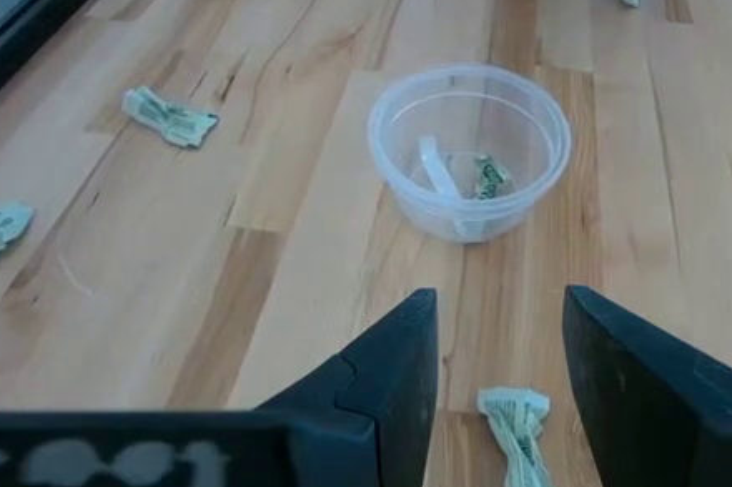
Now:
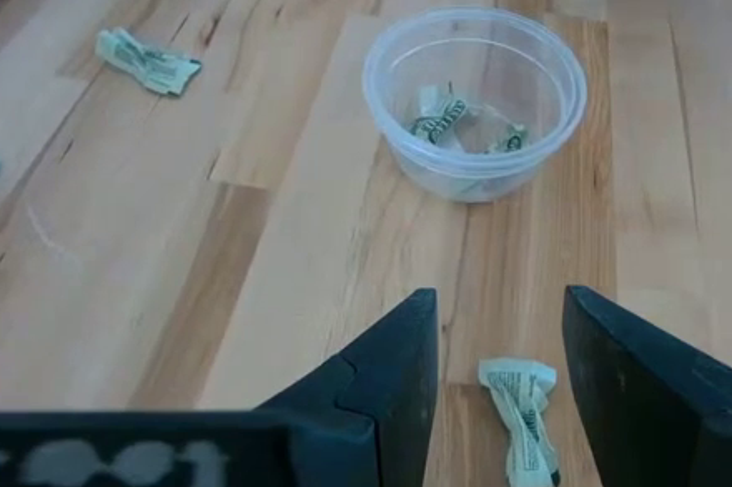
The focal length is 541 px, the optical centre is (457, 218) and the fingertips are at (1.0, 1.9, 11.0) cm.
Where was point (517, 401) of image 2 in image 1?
[513, 428]
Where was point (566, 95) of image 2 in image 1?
[553, 143]
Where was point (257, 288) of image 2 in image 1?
[270, 325]
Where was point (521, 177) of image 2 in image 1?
[514, 218]
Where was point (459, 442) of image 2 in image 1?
[460, 468]
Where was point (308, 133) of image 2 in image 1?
[317, 181]
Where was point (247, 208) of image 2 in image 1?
[260, 251]
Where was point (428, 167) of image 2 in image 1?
[428, 211]
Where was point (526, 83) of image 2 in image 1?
[517, 133]
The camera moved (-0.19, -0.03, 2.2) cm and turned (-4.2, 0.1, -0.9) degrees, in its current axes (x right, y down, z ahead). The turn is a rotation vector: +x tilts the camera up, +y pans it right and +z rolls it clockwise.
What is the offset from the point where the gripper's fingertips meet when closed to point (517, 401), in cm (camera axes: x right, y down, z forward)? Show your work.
Same point in image 1: (513, 428)
Lens distortion: small
With the camera's turn undone = (513, 428) rotated by (4.2, -0.1, 0.9) degrees = (508, 384)
Shift in y = 384 - 401 = -17 px
Pixels from centre = 384 - 218 = 166 px
Depth = (focal length * move down - pixels from centre * move ahead) / shift = (541 * (-0.03) - 166 * 2.2) / (-17) = (-16.23 - 365.2) / (-17) = -381.43 / (-17) = 22.4 cm
Right of the camera = (x - centre x) * depth / focal length = (517 - 457) * 22.4 / 541 = 2.5 cm
Down from the camera = (y - centre y) * depth / focal length = (401 - 218) * 22.4 / 541 = 7.6 cm
From the fingertips = (right, down, depth) - fingertips = (2.5, 7.6, 22.4) - (1.0, 1.9, 11.0) = (1.5, 5.7, 11.4) cm
Between the fingers? no
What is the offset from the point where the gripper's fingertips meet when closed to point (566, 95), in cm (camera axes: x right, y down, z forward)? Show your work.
Same point in image 1: (553, 143)
Lens distortion: small, but the parallax is too slight for a reliable depth
Depth ≈ 26.4 cm
Right of the camera = (x - centre x) * depth / focal length = (566 - 457) * 26.4 / 541 = 5.3 cm
Down from the camera = (y - centre y) * depth / focal length = (95 - 218) * 26.4 / 541 = -6.0 cm
From the fingertips = (right, down, depth) - fingertips = (5.3, -6.0, 26.4) - (1.0, 1.9, 11.0) = (4.3, -7.9, 15.4) cm
Between the fingers? no
